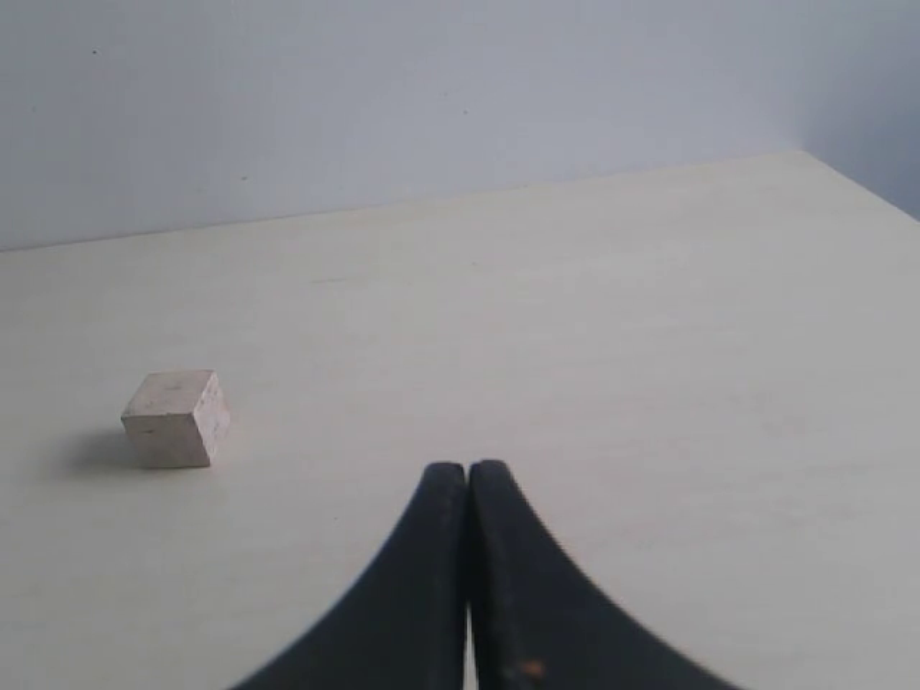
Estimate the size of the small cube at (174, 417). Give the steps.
Physical size ≈ 5.2 cm
Edge pixels: (172, 373), (178, 467)
Apparent size = sqrt((178 - 172)^2 + (467 - 373)^2) = 94 px
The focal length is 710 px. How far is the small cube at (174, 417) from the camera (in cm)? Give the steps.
Depth = focal length * physical size / apparent size = 710 * 5.2 / 94 = 39.3 cm
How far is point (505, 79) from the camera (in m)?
0.626
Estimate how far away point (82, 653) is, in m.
0.301
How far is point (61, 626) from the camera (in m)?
0.314
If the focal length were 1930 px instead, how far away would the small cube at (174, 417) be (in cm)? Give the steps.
Depth = focal length * physical size / apparent size = 1930 * 5.2 / 94 = 106.8 cm
